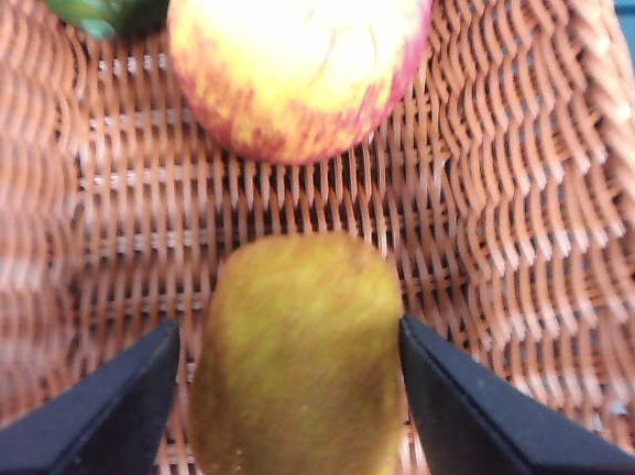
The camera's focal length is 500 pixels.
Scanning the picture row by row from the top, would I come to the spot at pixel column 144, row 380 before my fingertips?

no

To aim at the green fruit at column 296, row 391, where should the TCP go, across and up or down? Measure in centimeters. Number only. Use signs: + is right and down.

(0.0, 0.5)

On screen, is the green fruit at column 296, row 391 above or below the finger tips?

below

